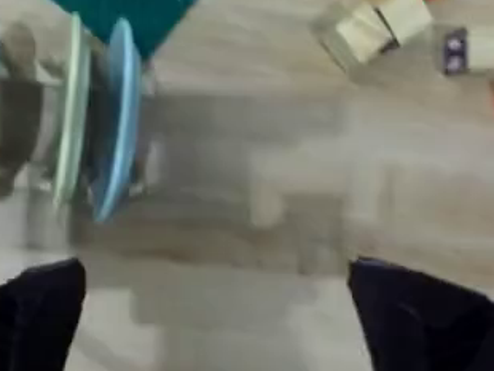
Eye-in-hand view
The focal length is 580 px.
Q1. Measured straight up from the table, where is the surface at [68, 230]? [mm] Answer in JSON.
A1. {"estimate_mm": 0}

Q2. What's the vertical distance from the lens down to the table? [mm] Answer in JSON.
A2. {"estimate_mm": 402}

